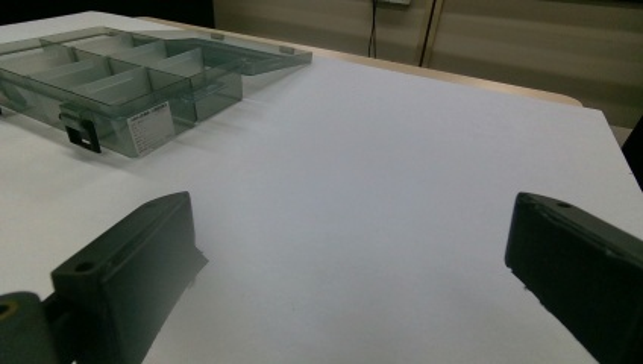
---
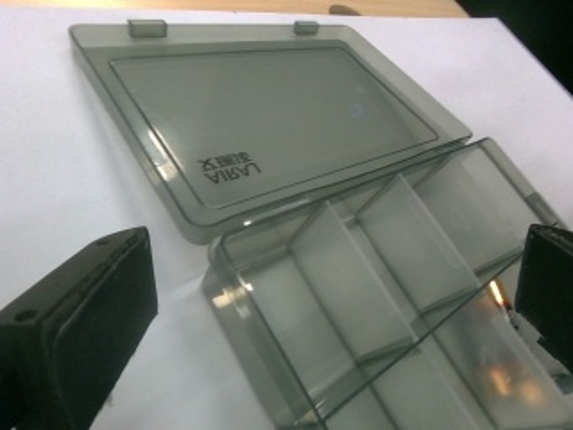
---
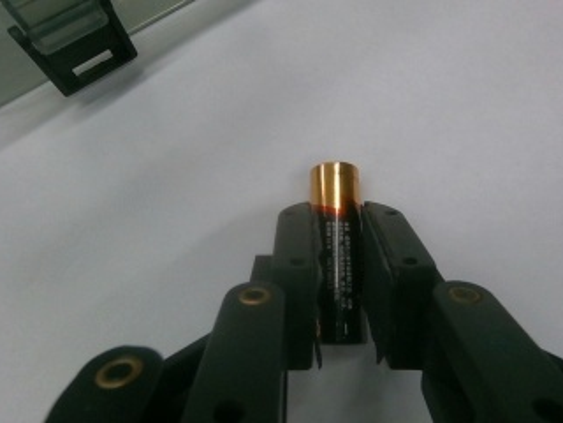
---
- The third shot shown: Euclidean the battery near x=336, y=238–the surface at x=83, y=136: 3.5 in.
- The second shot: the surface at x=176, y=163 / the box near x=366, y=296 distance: 4.2 in.
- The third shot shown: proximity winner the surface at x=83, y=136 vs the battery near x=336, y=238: The battery near x=336, y=238.
